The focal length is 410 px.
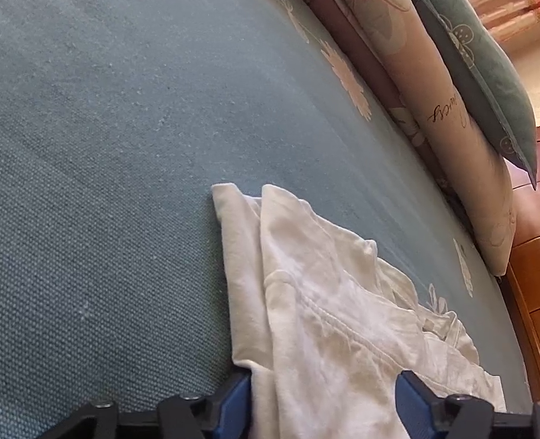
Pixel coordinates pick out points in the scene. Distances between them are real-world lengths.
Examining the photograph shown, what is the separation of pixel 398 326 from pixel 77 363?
0.244 m

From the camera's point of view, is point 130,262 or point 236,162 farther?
point 236,162

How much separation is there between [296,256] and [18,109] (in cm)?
14.6

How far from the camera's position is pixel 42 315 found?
0.100 metres

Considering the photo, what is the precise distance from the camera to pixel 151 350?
12.3 centimetres

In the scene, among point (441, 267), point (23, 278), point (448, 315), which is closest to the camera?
point (23, 278)

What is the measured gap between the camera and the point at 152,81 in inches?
7.68

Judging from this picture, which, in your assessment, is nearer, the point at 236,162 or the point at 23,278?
the point at 23,278

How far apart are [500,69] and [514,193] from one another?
2.243ft

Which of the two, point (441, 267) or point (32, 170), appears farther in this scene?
point (441, 267)

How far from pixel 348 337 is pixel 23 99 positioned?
19.3 cm

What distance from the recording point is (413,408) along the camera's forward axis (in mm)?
111

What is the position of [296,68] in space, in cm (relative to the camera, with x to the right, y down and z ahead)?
(2.4, -15.8, 40.1)

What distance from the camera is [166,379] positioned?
0.399ft

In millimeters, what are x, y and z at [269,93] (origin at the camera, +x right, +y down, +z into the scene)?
(-2, -100, 311)

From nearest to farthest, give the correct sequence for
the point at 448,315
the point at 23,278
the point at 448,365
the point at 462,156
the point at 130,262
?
the point at 23,278, the point at 130,262, the point at 448,365, the point at 448,315, the point at 462,156

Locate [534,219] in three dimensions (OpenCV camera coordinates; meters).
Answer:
(0.917, -0.031, 1.199)

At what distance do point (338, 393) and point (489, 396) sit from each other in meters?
0.361

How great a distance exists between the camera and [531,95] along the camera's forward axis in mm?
1788

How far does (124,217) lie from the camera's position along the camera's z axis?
0.465ft

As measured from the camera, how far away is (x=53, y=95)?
0.453 ft

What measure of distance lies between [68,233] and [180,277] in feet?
0.156

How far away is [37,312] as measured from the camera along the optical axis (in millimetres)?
99
